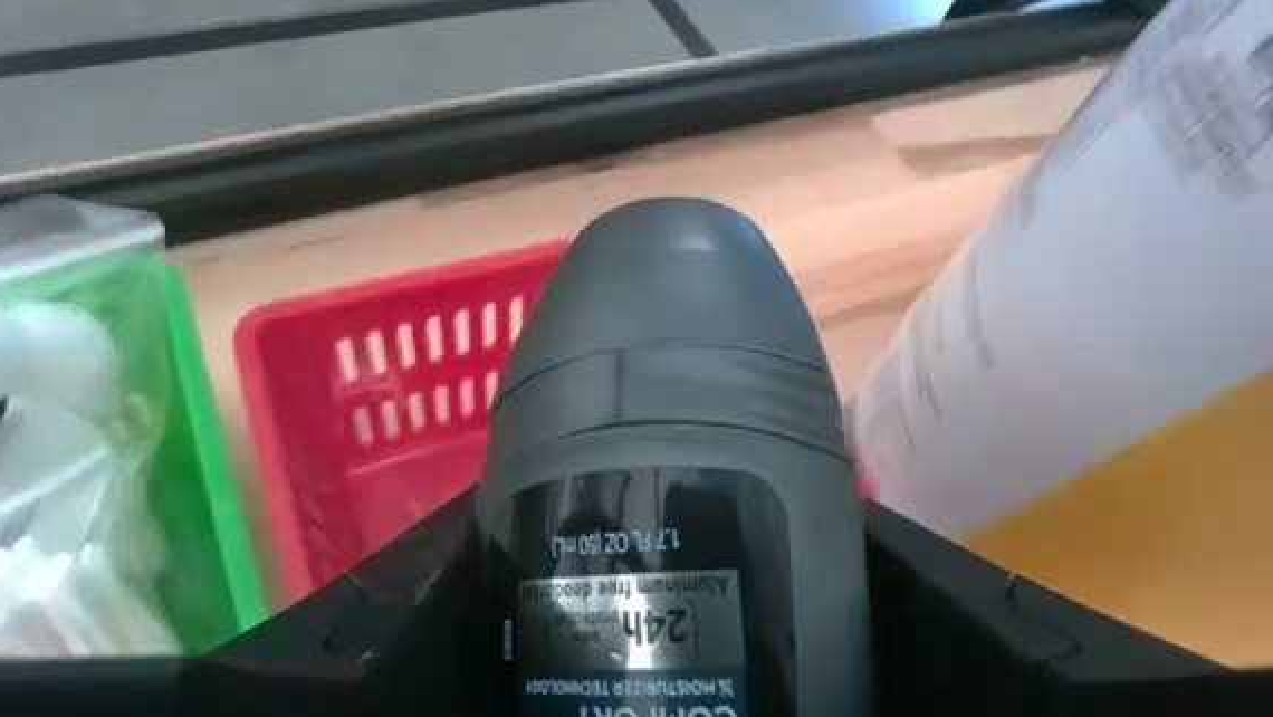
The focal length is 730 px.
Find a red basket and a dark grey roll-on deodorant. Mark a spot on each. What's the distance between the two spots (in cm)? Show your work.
Red basket: pixel (383, 405), depth ≈ 18.3 cm
Dark grey roll-on deodorant: pixel (664, 427), depth ≈ 7.6 cm
Difference across the image ≈ 6.2 cm
Depth difference = 18.3 - 7.6 = 10.7 cm
Straight-line distance = √(difference across the image² + depth difference²) = √(6.2² + 10.7²) = 12.4 cm
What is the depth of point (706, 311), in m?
0.084
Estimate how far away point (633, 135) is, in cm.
27.9
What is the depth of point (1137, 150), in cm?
9.6
